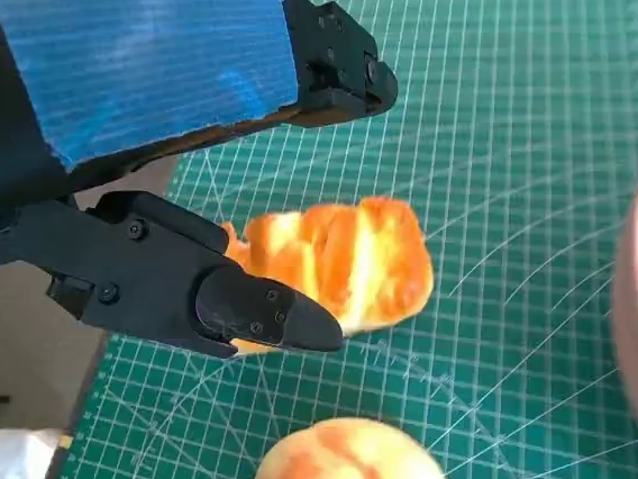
1. The spot at (455, 48) vs the spot at (362, 422): is the first one nearer the camera?
No
2. What distance is the spot at (561, 333) from the camera at (m)?
Roughly 0.20 meters.
3. Taking the spot at (609, 337) as the closer one, how much farther is the spot at (307, 139) (m)?
Roughly 0.07 meters farther from the camera.
